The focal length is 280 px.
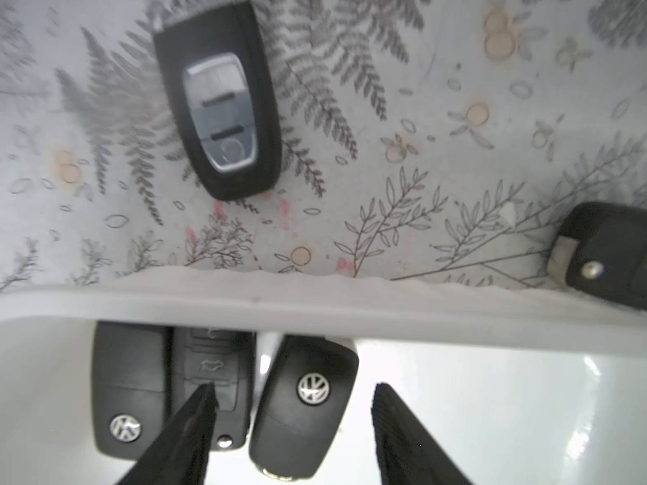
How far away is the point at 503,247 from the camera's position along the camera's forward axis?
0.127m

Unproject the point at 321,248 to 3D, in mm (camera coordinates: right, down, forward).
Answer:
(-2, 2, 122)

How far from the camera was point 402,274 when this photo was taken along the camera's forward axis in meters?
0.126

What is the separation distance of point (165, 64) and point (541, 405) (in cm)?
20.6

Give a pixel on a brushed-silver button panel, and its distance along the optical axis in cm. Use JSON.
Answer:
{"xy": [218, 100], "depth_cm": 9.6}

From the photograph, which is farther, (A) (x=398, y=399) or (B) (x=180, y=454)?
(A) (x=398, y=399)

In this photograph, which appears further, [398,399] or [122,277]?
[122,277]

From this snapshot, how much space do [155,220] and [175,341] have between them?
50 millimetres

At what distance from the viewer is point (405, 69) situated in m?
0.113

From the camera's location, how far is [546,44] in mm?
115

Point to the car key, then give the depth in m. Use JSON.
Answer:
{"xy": [305, 405], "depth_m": 0.112}

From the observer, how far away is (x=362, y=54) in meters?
0.111

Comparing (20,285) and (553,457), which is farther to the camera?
(553,457)

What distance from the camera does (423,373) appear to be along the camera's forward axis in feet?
0.431

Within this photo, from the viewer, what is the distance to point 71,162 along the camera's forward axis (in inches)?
4.30

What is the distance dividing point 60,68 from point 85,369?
0.392 feet

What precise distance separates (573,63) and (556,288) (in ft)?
0.273

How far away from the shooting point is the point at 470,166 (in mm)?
121

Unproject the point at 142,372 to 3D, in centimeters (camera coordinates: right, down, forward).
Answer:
(-7.4, 5.0, 10.6)
